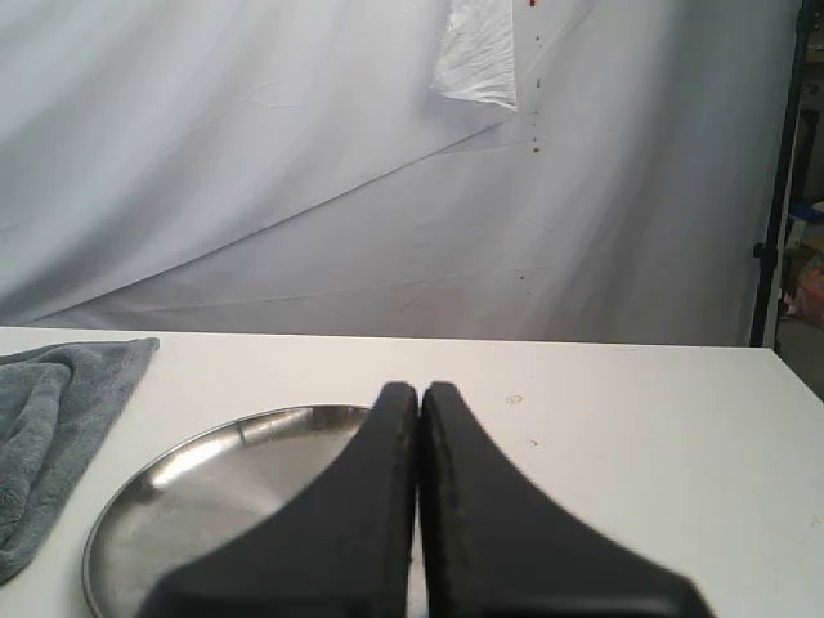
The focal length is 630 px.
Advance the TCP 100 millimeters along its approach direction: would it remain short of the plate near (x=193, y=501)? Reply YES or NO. YES
